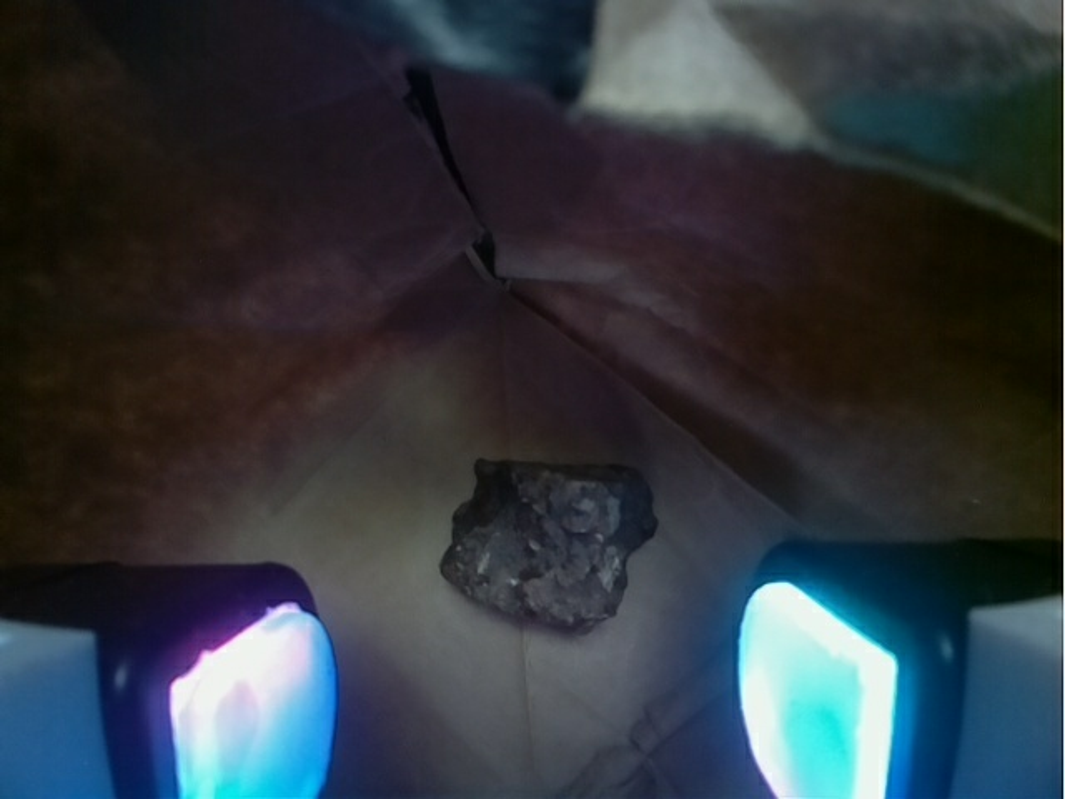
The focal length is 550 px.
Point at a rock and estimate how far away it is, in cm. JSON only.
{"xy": [549, 543], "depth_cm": 8.9}
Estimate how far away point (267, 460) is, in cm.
11.9
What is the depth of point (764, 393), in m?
0.110
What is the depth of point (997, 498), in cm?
9.2
